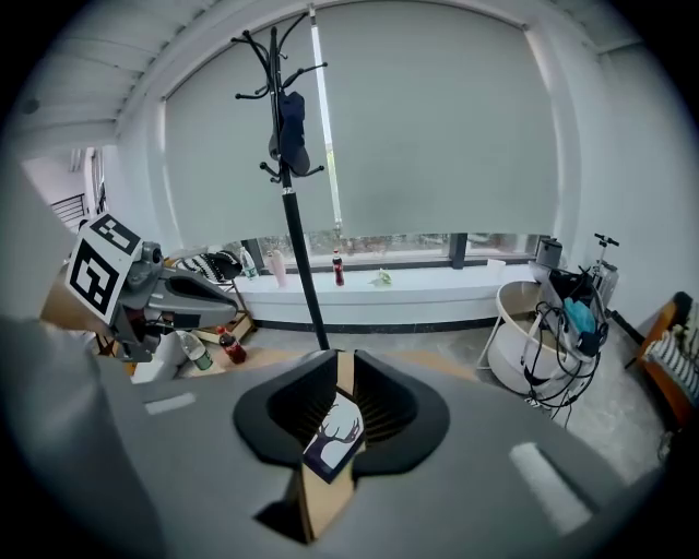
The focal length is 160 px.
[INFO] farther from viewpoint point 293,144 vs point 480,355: point 480,355
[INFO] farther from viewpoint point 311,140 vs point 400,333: point 400,333
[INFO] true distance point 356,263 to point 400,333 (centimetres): 62
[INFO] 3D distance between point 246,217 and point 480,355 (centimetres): 194
